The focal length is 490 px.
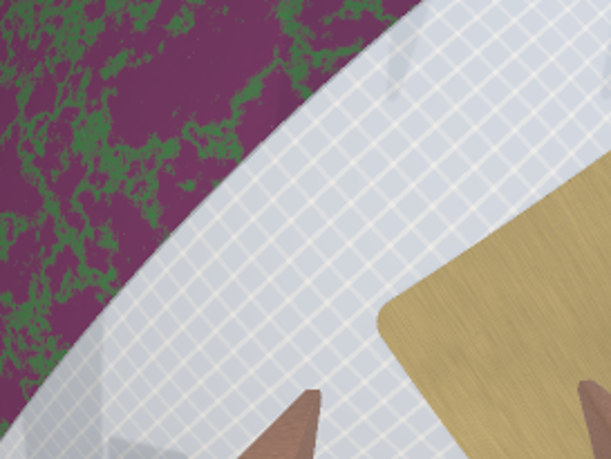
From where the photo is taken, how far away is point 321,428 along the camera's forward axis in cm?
20.3

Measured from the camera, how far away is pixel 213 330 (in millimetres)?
213

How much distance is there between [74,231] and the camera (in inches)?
37.26

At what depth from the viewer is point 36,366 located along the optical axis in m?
0.981

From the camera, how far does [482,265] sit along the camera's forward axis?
0.614 feet

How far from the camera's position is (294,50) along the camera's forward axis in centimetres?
84.1

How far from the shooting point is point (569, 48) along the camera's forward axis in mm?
177

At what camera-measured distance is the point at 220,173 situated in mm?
872

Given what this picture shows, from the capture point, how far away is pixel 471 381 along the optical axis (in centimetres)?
18.9
